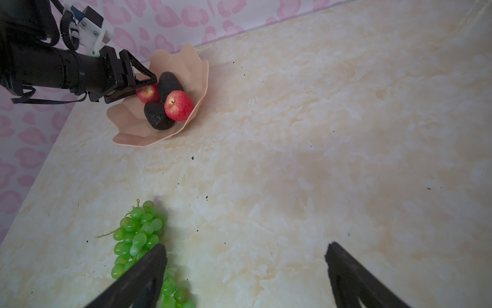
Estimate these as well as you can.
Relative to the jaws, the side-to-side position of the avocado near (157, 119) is 173 millimetres to the left.
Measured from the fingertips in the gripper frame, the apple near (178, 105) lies 124 millimetres to the left, 15 millimetres up and 279 millimetres forward.
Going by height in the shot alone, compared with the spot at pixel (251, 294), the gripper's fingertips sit higher.
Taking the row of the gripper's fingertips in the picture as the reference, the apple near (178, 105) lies above it.
